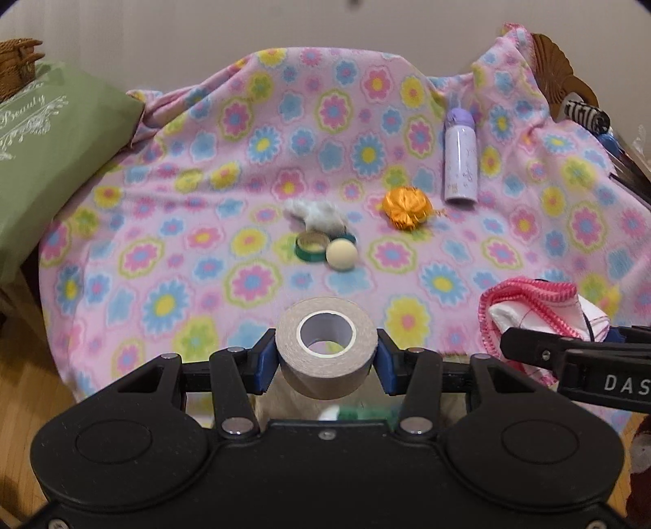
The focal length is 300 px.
Let me know the depth of the white fluffy plush at <320, 215>. Report lengths in inches.
Answer: 15.8 inches
Please estimate how far the pink flowered blanket at <173, 252> lies from the white fluffy plush at <320, 215>. Report lengths in inches.
Answer: 8.2 inches
What's the z-distance of the pink flowered blanket from the camera? Report lengths in inches.
Answer: 14.8 inches
Would the white fluffy plush at <320, 215> go between two walls 4 inches apart? Return a boolean.
Answer: true
